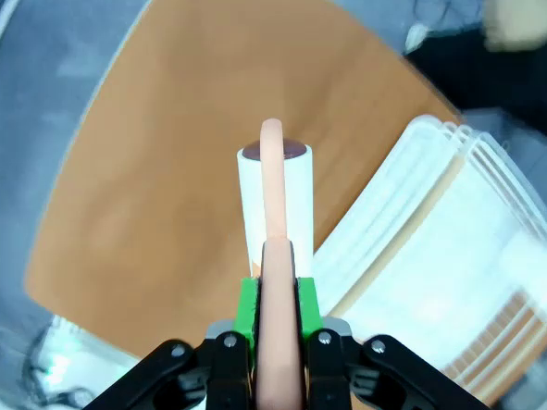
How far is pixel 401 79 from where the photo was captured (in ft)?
1.27

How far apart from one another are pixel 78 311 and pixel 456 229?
0.61 m

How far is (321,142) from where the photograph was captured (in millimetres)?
407

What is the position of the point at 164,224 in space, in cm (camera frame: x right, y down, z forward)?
(-14.2, 2.5, 42.1)

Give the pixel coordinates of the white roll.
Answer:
[299, 205]

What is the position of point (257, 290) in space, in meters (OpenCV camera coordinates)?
(-0.007, 0.035, 0.136)

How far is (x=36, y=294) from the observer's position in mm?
431

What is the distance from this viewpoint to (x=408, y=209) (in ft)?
1.48

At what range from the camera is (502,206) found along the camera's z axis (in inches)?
18.52

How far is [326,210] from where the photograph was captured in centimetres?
43.9

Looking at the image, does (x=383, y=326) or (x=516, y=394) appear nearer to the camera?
(x=383, y=326)

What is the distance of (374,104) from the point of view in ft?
1.30

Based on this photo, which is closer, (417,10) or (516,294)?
(516,294)

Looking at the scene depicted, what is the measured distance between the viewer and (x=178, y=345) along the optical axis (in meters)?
0.10

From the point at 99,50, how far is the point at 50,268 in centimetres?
94.5

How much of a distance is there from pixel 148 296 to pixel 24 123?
1.12m

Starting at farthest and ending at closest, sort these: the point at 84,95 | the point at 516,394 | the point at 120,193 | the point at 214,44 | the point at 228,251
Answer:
the point at 516,394
the point at 84,95
the point at 228,251
the point at 120,193
the point at 214,44

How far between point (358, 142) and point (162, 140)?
0.796ft
